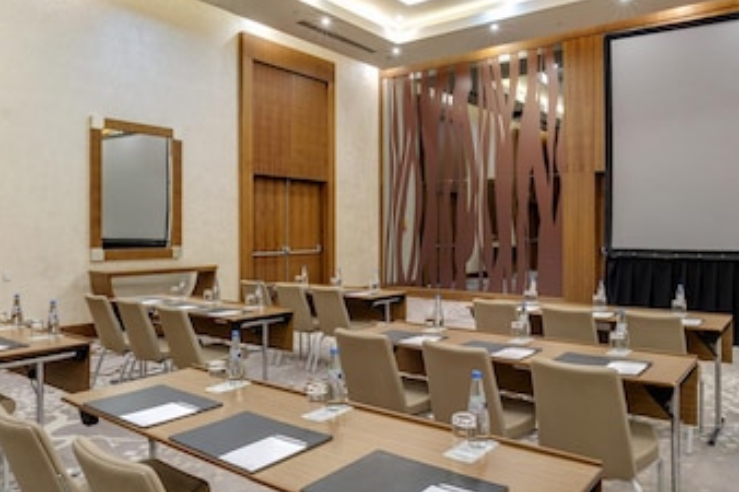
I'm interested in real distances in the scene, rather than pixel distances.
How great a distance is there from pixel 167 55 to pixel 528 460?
25.5ft

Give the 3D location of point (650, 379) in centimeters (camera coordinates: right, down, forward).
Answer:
(124, 59, 276)

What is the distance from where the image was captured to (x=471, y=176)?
1061cm

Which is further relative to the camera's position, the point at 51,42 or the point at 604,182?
the point at 604,182

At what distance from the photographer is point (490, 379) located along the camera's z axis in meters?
2.99

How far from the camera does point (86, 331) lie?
7392 mm

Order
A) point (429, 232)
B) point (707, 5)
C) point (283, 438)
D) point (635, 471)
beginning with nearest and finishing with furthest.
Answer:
point (283, 438) → point (635, 471) → point (707, 5) → point (429, 232)

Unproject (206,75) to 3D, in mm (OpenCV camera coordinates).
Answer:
(-2373, -2481, 8660)

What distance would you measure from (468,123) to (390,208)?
2280mm

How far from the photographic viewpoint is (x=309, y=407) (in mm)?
2391

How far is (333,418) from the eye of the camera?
2.26m

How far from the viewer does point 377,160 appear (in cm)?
1195

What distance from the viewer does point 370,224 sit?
38.7 feet

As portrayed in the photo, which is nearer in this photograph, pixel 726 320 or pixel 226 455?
pixel 226 455

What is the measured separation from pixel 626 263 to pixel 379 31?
496cm

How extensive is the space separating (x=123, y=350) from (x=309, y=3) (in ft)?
16.9

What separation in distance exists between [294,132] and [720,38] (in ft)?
20.3

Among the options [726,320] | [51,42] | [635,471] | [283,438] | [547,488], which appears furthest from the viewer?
[51,42]

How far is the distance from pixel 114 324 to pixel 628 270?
21.7ft

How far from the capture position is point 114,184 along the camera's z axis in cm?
759

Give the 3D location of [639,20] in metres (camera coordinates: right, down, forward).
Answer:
(3.82, -3.21, 8.69)

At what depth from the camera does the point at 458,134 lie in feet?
35.9

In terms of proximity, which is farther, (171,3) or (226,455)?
(171,3)
